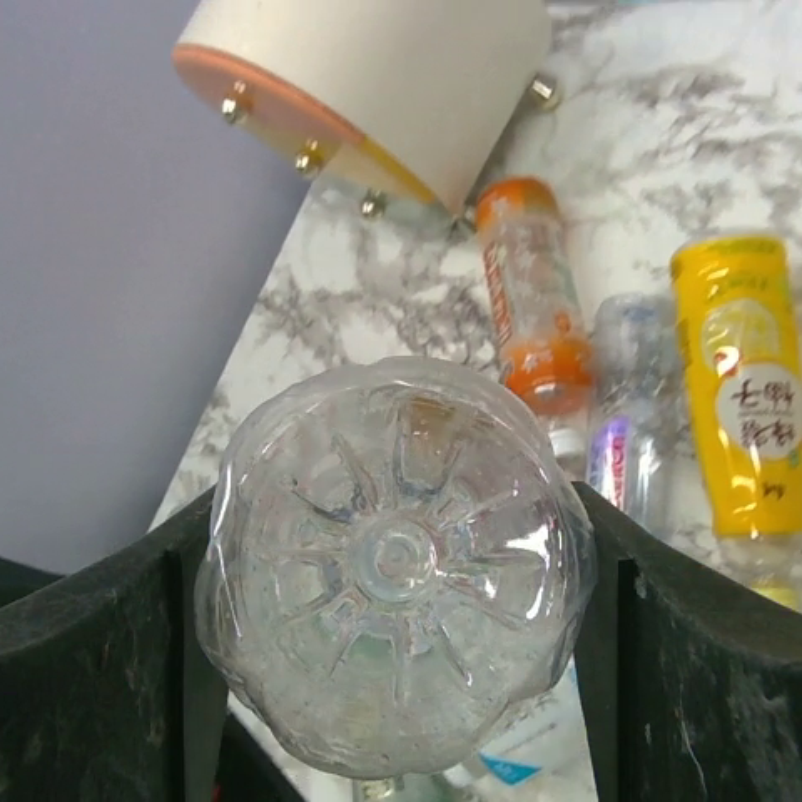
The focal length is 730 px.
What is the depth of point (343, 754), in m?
0.11
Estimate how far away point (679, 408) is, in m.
0.47
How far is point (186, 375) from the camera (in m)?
0.82
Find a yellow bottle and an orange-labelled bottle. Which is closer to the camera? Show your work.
Yellow bottle: pixel (739, 338), depth ~ 39.9 cm
Orange-labelled bottle: pixel (542, 341), depth ~ 48.2 cm
Depths: 39.9 < 48.2
Answer: yellow bottle
